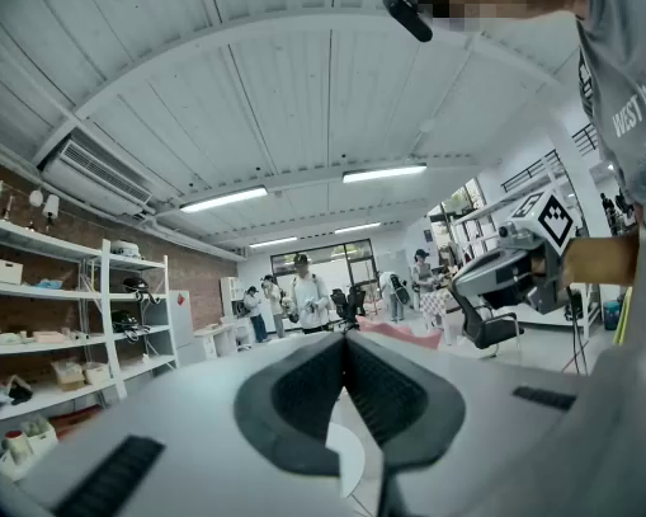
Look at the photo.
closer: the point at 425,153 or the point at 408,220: the point at 425,153
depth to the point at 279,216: 409 cm
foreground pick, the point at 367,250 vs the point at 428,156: the point at 428,156
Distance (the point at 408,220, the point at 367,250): 150 cm
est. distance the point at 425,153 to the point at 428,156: 17 cm
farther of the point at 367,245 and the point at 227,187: the point at 367,245
